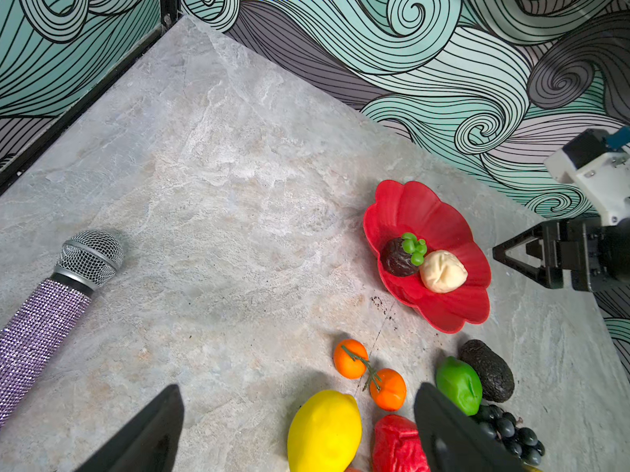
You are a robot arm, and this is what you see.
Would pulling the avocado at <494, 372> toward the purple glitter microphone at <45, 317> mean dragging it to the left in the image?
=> Yes
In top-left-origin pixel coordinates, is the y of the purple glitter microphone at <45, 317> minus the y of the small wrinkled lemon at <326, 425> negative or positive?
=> Negative
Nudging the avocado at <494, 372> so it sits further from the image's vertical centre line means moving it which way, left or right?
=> Right
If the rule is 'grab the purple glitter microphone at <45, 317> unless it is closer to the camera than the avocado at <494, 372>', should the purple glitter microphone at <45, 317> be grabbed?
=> No
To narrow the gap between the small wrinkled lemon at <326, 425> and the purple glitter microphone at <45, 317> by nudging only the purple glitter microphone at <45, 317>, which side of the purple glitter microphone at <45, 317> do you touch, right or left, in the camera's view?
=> Left
